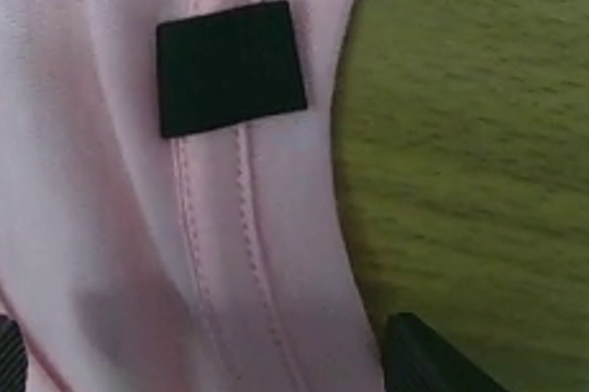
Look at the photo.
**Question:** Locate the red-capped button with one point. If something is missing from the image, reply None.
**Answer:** None

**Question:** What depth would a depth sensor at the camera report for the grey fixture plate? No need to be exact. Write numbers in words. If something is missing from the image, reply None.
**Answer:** None

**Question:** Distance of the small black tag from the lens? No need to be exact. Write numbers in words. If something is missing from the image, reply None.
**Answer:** One hundred forty-three millimetres.

